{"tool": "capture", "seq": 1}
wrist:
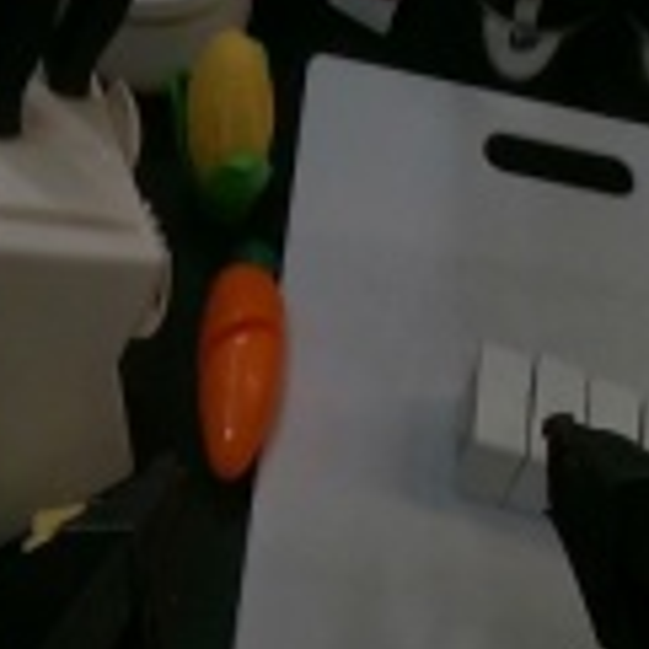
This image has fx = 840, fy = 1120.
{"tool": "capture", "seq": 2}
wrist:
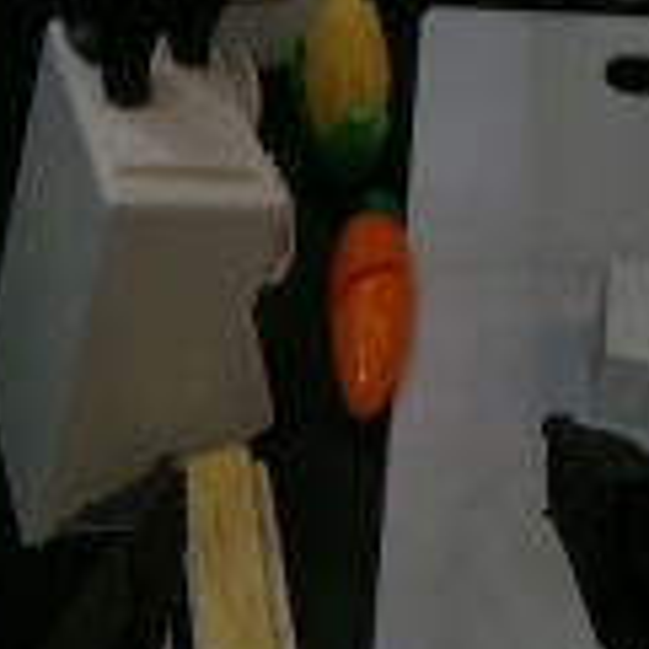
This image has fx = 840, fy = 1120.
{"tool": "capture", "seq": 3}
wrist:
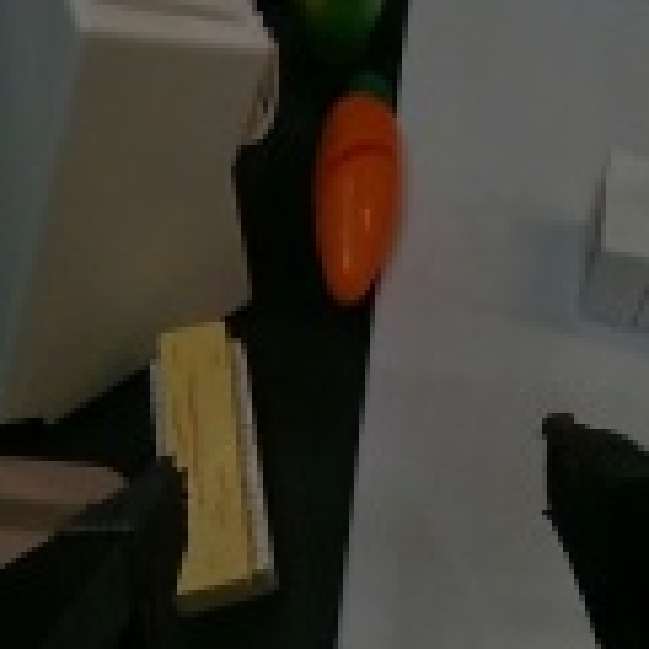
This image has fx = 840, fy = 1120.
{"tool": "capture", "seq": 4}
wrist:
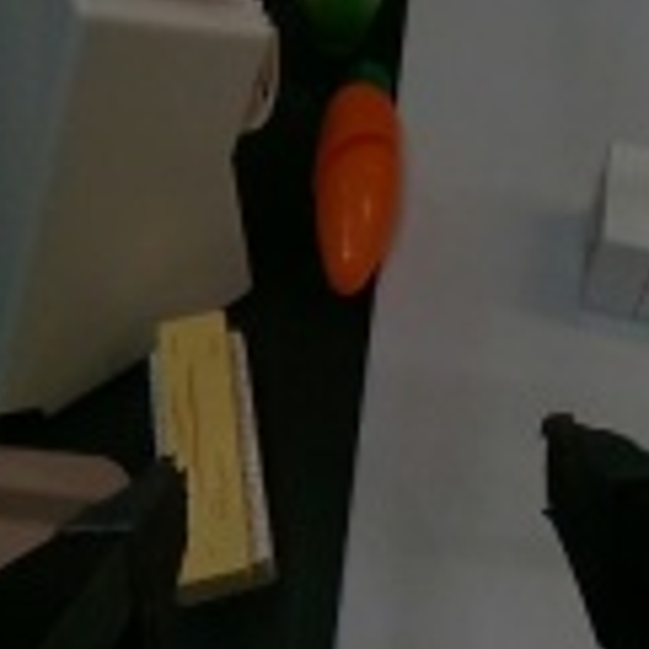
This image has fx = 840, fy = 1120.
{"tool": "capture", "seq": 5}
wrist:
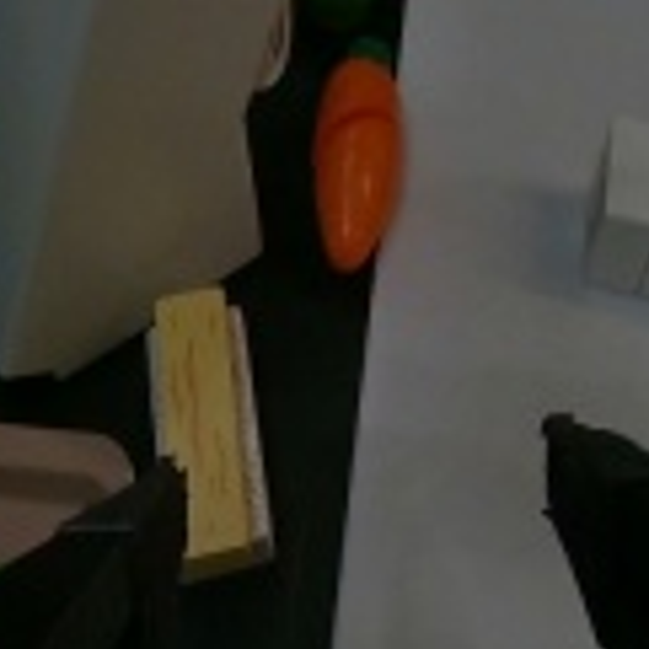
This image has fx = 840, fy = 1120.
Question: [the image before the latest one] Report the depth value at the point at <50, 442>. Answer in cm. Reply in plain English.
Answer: Maybe 31.9 cm.

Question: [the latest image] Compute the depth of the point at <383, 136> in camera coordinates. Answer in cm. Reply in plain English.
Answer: It's 32.8 cm away.

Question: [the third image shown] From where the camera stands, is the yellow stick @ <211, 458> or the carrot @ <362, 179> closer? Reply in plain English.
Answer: The yellow stick is closer.

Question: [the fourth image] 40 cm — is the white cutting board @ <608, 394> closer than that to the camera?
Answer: Yes.

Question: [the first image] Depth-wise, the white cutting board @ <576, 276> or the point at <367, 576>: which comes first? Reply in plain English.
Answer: The nearer one is the point at <367, 576>.

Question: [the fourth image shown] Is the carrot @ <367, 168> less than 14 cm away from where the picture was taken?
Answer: No.

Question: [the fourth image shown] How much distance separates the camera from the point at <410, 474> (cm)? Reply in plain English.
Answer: Somewhere near 30.8 cm.

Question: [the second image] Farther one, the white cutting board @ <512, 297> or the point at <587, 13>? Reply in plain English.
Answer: It's the point at <587, 13>.

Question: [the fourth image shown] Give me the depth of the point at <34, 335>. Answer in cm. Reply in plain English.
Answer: Estimated at 29.3 cm.

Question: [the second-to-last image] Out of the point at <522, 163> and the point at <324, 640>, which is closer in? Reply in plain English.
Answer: The point at <324, 640> sits closer.

